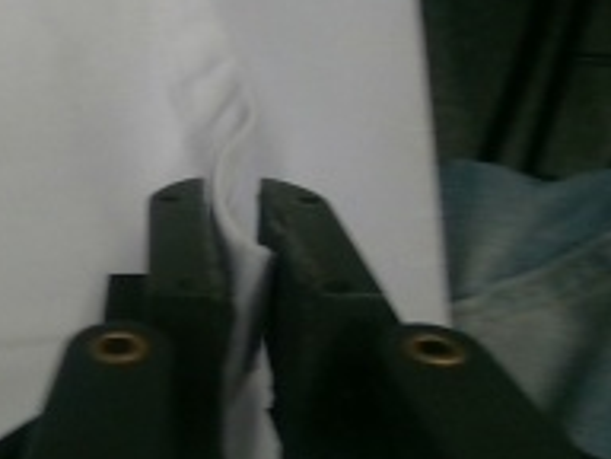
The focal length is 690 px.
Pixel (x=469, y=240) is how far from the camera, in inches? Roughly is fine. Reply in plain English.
Seen from the camera, pixel (x=469, y=240) lies at a depth of 9 in.
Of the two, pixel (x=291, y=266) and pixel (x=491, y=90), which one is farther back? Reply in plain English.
Between pixel (x=291, y=266) and pixel (x=491, y=90), the more distant from the lens is pixel (x=491, y=90).
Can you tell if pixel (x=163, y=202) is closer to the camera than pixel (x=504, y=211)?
Yes
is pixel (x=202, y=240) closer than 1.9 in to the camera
No
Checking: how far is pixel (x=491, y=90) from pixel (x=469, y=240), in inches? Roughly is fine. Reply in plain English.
Measured point to point, pixel (x=491, y=90) and pixel (x=469, y=240) are 29 in apart.
